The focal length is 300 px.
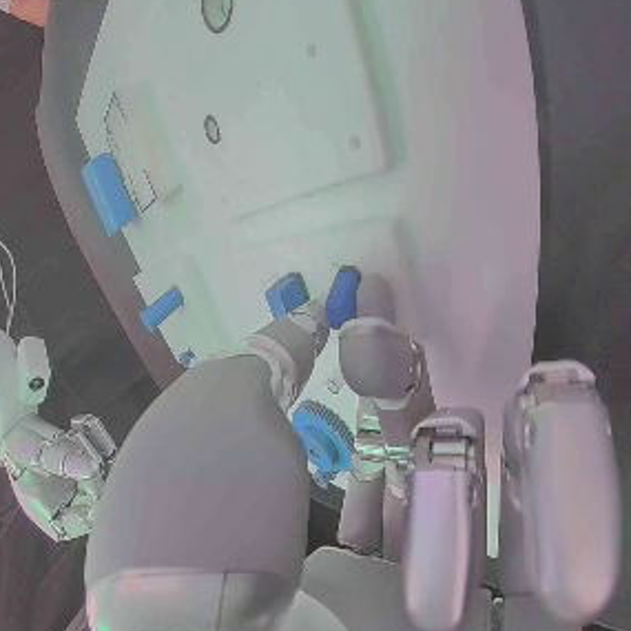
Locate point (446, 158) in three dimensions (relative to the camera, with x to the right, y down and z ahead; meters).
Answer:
(0.044, -0.045, 0.095)

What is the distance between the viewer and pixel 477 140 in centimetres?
8.5

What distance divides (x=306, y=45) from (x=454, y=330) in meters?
0.11

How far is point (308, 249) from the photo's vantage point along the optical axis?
0.15m

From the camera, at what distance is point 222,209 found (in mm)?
182

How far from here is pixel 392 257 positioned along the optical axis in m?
0.12

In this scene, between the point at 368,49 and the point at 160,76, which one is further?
the point at 160,76

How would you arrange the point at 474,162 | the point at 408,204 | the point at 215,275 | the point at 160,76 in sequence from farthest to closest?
the point at 215,275, the point at 160,76, the point at 408,204, the point at 474,162

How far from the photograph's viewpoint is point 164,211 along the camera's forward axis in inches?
9.39

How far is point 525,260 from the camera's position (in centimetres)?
9.0

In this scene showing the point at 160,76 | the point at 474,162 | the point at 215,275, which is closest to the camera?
the point at 474,162

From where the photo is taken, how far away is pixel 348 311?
12.6cm

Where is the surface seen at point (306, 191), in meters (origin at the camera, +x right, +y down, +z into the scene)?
(-0.004, -0.045, 0.134)

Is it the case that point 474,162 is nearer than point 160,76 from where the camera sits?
Yes

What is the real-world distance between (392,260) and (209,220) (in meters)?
0.13

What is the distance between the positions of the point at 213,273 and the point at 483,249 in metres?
0.19

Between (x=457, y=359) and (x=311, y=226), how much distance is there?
0.277ft

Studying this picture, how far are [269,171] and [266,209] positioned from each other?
0.02 meters

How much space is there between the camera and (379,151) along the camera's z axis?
0.10 meters

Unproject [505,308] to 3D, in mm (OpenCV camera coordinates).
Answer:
(72, -4, 101)

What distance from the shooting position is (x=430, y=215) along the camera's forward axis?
107 mm

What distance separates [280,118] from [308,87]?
0.02 meters
